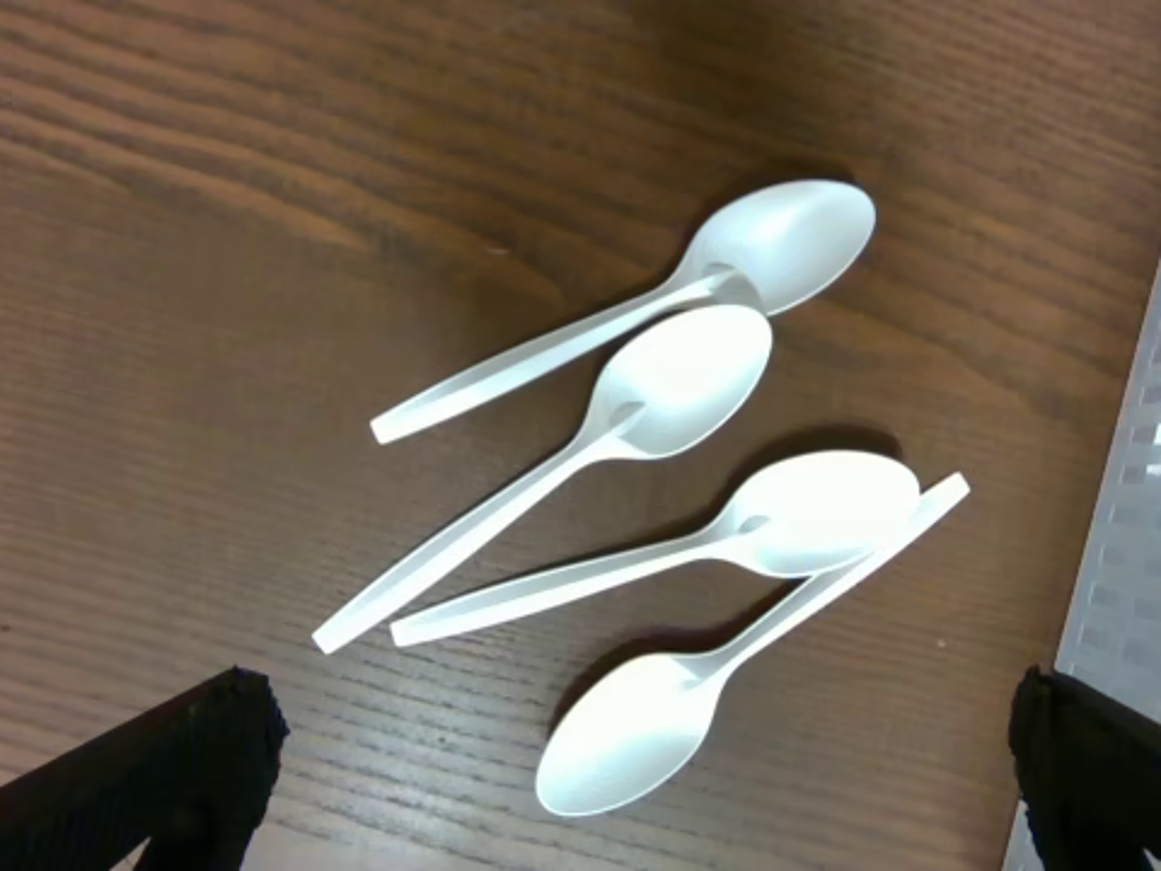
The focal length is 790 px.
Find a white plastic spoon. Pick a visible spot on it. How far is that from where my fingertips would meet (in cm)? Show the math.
Where the fingertips would meet: at (627, 714), depth ≈ 9.5 cm
White plastic spoon: at (627, 736), depth ≈ 24.1 cm
Ahead = object depth − fingertip depth = 24.1 − 9.5 = 14.6 cm
Right of the fingertips ≈ -0.1 cm
Down from the fingertips ≈ 5.8 cm
Straight-line distance = √(ahead² + right² + down²) = √(14.6² + (-0.1)² + 5.8²) = 15.7 cm
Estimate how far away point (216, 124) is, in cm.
23.9
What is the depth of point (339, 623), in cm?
24.2
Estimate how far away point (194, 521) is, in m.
0.238
